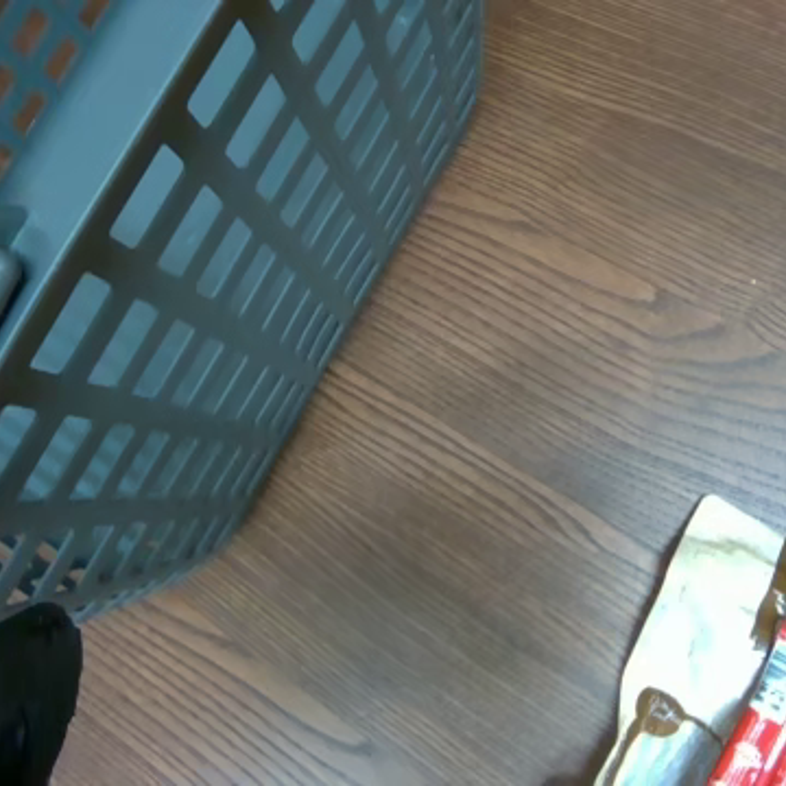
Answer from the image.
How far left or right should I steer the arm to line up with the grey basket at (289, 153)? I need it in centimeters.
Laterally, the grey basket at (289, 153) lies away from the gripper tips by 4.8 cm to the left.
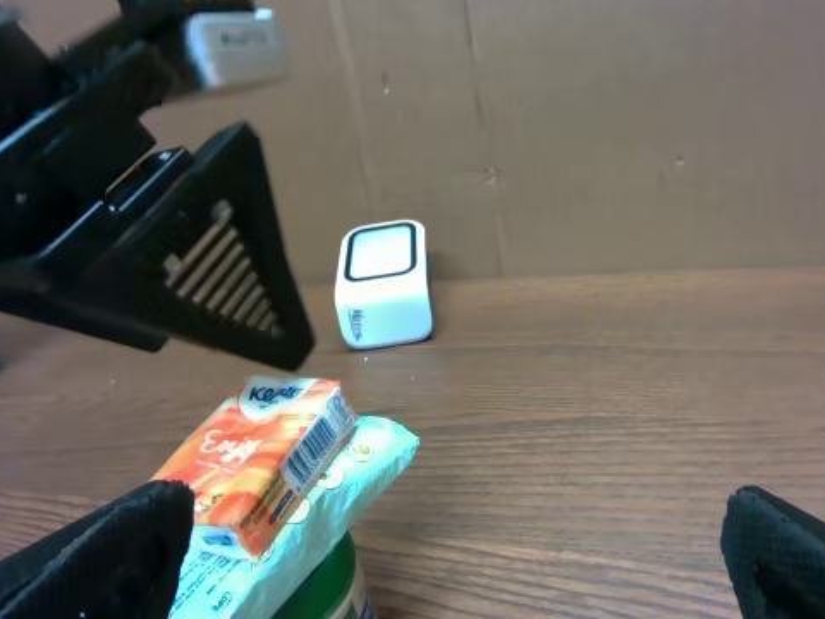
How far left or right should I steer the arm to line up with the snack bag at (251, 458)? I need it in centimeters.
Laterally, the snack bag at (251, 458) lies away from the gripper tips by 7.8 cm to the left.
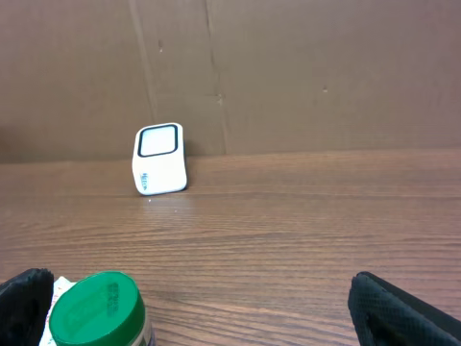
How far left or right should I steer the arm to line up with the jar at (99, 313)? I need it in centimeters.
Laterally, the jar at (99, 313) lies away from the gripper tips by 7.3 cm to the left.
